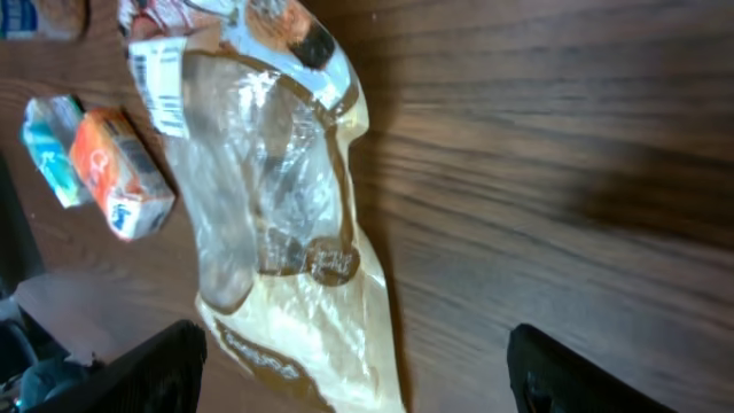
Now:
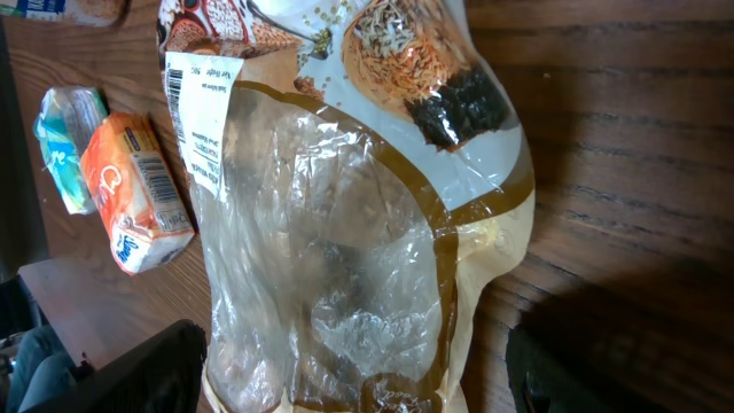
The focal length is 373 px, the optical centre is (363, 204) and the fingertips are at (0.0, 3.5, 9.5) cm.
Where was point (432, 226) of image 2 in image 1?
[321, 122]
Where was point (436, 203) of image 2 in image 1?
[319, 106]
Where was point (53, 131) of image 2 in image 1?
[40, 134]
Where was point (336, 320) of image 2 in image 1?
[276, 205]
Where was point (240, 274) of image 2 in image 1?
[209, 193]
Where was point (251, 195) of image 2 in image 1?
[204, 128]
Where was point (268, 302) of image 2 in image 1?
[231, 209]
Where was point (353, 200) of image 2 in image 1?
[269, 115]
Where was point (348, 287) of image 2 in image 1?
[279, 178]
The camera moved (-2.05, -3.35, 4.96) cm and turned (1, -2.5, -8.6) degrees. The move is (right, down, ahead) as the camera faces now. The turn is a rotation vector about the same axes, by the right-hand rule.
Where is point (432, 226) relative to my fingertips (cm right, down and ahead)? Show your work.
Match in image 1: (321, 122)
Lens distortion: small
Corrected for the turn = (321, 122) rotated by (-1, 2.5, 8.6) degrees = (350, 125)
Shift in y = 125 − 226 = -101 px
Pixels from centre = 125 − 204 = -79 px
Depth = (focal length × move down − pixels from centre × move ahead) / shift = (373 × (-3.35) − (-79) × 4.96) / (-101) = (-1249.55 − (-391.84)) / (-101) = -857.71 / (-101) = 8.5 cm
Right of the camera = (x − centre x) × depth / focal length = (432 − 363) × 8.5 / 373 = 1.6 cm
Down from the camera = (y − centre y) × depth / focal length = (226 − 204) × 8.5 / 373 = 0.5 cm
From the fingertips = (right, down, depth) − fingertips = (1.6, 0.5, 8.5) − (0.0, 3.5, 9.5) = (1.6, -3.0, -1.0) cm
Would the fingertips close on that exact spot? no
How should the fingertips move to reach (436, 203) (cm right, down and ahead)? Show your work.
Match in image 1: (319, 106)
Lens distortion: small
Corrected for the turn = (319, 106) rotated by (-1, 2.5, 8.6) degrees = (350, 109)
Shift in y = 109 − 203 = -94 px
Pixels from centre = 109 − 204 = -95 px
Depth = (focal length × move down − pixels from centre × move ahead) / shift = (373 × (-3.35) − (-95) × 4.96) / (-94) = (-1249.55 − (-471.2)) / (-94) = -778.35 / (-94) = 8.3 cm
Right of the camera = (x − centre x) × depth / focal length = (436 − 363) × 8.3 / 373 = 1.6 cm
Down from the camera = (y − centre y) × depth / focal length = (203 − 204) × 8.3 / 373 = 0.0 cm
From the fingertips = (right, down, depth) − fingertips = (1.6, 0.0, 8.3) − (0.0, 3.5, 9.5) = (1.6, -3.5, -1.2) cm
Would the fingertips close on that exact spot? no
